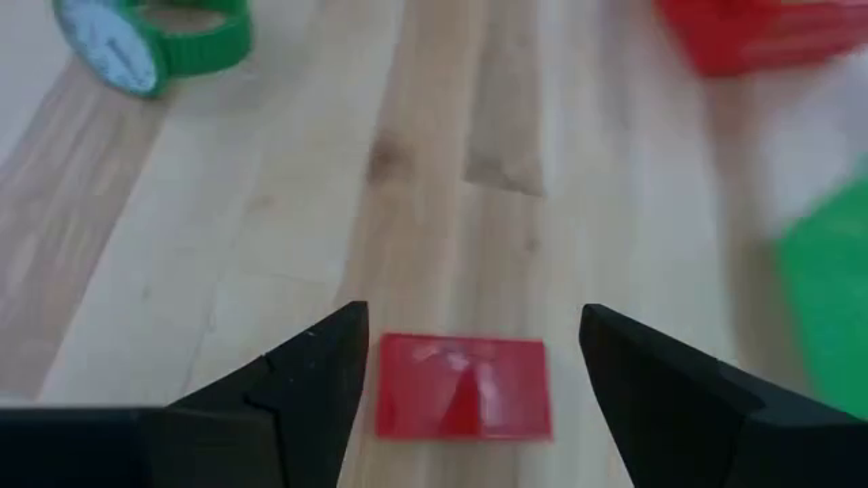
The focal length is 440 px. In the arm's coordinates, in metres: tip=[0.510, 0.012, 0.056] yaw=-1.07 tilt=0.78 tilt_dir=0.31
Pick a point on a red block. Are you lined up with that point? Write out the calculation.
Red block: at (463, 387)
Spot straight below the gripper: (437, 355)
Error right in the picture: about 0.009 m
Error up in the picture: about -0.011 m
Picture right, in the arm's axes = (cos(yaw), sin(yaw)) = (cos(-1.07), sin(-1.07)) = (0.480, -0.877)
Picture up, in the arm's axes = (-sin(yaw), cos(yaw)) = (0.877, 0.480)
Move = error right * picture right + error up * picture up = 0.009 * (0.480, -0.877) + (-0.011) * (0.877, 0.480) = (-0.005, -0.013) m
Target = tip + move = (0.510, 0.012) + (-0.005, -0.013) = (0.505, -0.001) m
Distance to move = sqrt((-0.005)^2 + (-0.013)^2) = 0.014 m
Lined up (within 0.02 m)? 0.014 < 0.02, so yes
